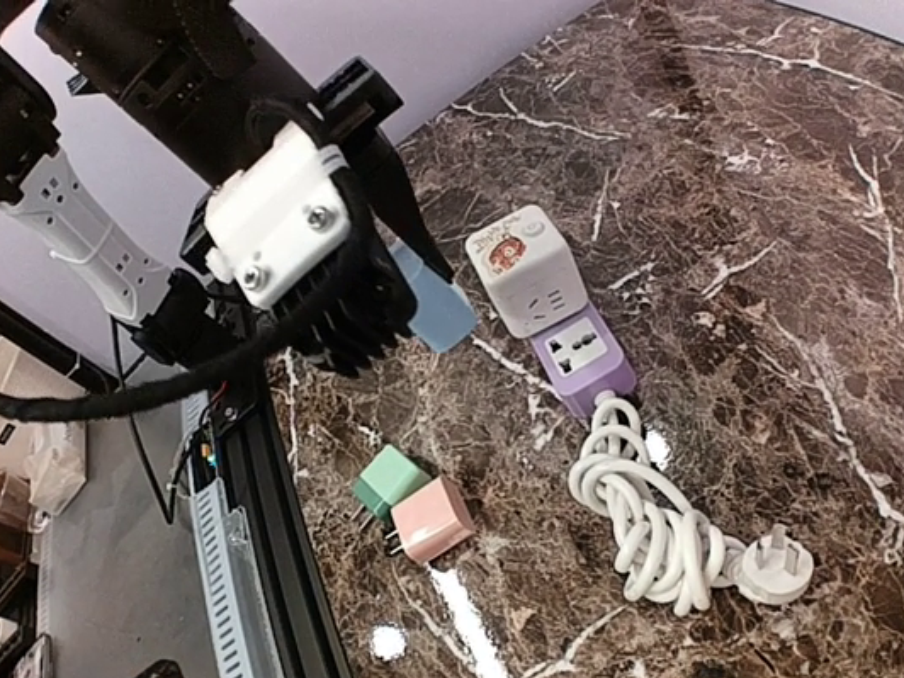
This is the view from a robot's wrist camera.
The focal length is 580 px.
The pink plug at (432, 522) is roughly 4.7 centimeters across.
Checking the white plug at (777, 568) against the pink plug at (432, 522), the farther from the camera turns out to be the pink plug.
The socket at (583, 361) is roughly 4.8 centimeters across.
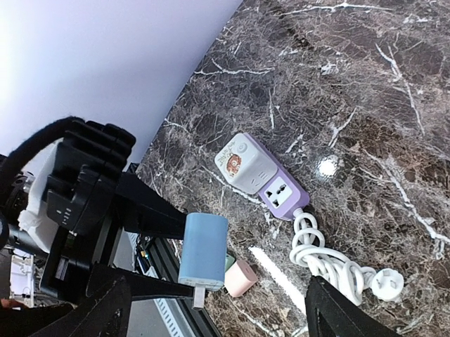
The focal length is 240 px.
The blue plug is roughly 2.5 centimeters across.
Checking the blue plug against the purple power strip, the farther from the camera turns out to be the purple power strip.
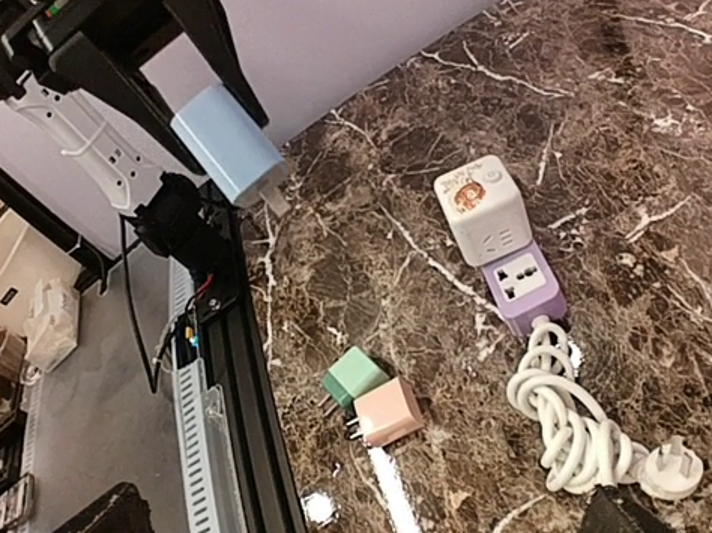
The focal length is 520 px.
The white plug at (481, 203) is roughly 5.7 centimeters across.
